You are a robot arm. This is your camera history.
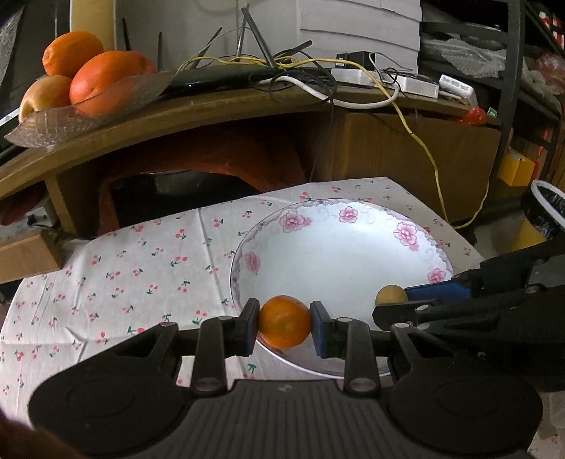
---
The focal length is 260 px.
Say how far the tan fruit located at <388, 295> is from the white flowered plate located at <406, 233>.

88 millimetres

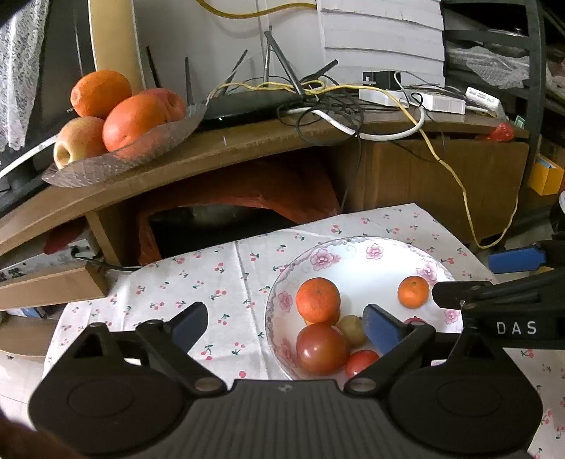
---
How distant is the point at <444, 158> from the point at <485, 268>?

194 millimetres

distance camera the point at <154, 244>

363 millimetres

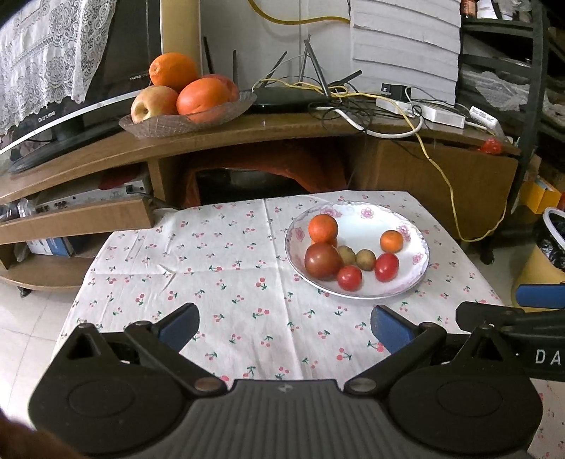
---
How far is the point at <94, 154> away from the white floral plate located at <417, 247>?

546 millimetres

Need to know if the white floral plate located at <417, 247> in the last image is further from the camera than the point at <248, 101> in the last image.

No

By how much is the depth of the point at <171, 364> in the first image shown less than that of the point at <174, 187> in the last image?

386 millimetres

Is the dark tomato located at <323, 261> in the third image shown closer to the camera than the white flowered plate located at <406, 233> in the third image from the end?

No

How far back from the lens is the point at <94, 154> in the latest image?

365 millimetres

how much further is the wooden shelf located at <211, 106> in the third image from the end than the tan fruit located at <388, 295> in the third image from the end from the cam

71 millimetres

